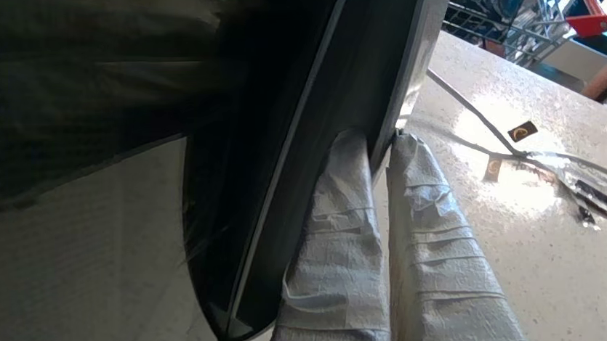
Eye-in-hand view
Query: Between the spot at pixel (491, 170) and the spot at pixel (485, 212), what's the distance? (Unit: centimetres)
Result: About 7.1 cm, straight-line.
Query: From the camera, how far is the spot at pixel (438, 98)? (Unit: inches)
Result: Close to 21.7 in.
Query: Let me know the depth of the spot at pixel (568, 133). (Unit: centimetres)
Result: Estimated at 59.1 cm.
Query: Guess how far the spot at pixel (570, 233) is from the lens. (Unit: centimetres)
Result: 44.2 cm or so.
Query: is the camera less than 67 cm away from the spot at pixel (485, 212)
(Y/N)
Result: Y
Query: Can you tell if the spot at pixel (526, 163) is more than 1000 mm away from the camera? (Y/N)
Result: N
